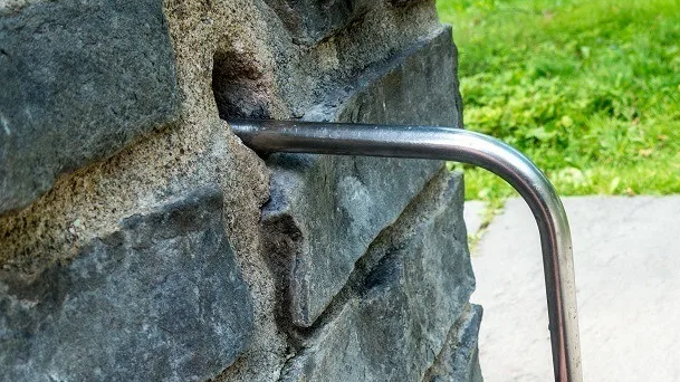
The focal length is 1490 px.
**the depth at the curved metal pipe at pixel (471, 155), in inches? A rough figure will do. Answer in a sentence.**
From where the picture was taken, the curved metal pipe at pixel (471, 155) is about 32 in away.

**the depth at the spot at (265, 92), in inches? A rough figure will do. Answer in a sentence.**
From where the picture was taken, the spot at (265, 92) is about 34 in away.

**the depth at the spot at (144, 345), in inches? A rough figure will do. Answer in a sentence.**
From where the picture was taken, the spot at (144, 345) is about 29 in away.

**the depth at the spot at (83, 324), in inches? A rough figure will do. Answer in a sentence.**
From where the picture was taken, the spot at (83, 324) is about 28 in away.

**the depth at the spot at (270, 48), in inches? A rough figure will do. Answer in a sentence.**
From where the picture was taken, the spot at (270, 48) is about 34 in away.

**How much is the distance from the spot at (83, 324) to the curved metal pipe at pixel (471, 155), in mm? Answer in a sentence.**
Between the spot at (83, 324) and the curved metal pipe at pixel (471, 155), the distance is 232 mm.

